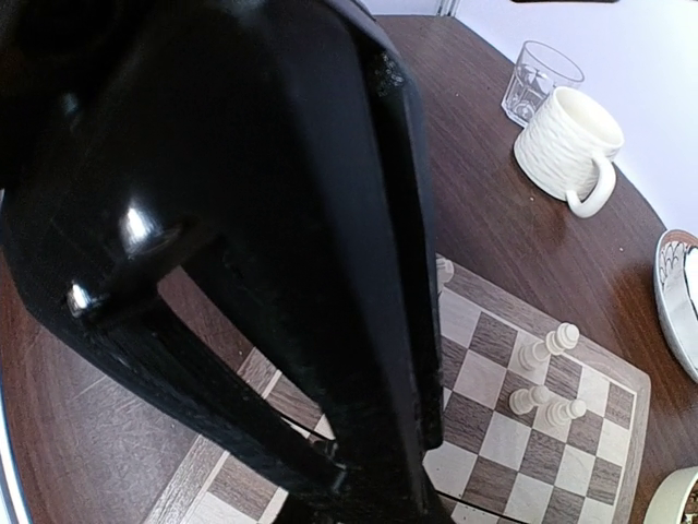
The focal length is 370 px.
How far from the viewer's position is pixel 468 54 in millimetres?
490

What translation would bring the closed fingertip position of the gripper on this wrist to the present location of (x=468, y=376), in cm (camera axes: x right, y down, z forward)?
(6.8, 1.7, 11.9)

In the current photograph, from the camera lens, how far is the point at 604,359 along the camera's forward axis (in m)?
0.232

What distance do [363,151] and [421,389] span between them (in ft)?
0.165

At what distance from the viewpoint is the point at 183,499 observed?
0.491ft

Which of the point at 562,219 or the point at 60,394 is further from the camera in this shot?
the point at 562,219

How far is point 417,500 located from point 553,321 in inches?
8.98

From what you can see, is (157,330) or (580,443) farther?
(580,443)

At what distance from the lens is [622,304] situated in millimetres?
294

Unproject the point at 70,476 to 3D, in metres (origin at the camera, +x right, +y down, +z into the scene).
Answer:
(-0.177, 0.135, 0.155)

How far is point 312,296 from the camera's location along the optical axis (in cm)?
3.4

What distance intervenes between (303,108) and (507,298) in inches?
9.81

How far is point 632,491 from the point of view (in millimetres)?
178

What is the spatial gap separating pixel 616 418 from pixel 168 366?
290 mm

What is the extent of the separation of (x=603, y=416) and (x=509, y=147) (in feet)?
0.956

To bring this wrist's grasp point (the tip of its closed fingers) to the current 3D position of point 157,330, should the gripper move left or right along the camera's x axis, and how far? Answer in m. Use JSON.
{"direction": "left", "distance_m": 0.033}

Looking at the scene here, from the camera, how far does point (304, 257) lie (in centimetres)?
3.1

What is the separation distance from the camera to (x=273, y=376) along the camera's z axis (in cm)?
19.3

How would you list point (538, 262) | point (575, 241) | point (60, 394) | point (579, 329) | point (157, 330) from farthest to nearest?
point (575, 241) → point (538, 262) → point (579, 329) → point (60, 394) → point (157, 330)

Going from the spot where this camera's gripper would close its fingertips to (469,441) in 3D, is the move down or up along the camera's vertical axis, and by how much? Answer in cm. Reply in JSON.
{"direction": "down", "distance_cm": 5.1}

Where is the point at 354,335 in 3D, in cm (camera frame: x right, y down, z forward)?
(0.0, 0.8, 3.6)

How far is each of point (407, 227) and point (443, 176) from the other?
0.944 feet

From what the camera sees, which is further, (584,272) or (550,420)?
(584,272)

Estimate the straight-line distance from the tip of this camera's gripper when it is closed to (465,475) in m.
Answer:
0.126

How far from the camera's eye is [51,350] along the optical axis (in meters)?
0.191

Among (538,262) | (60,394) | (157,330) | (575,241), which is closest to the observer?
(157,330)

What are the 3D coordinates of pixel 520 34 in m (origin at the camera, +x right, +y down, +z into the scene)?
(0.278, -0.375, 0.497)
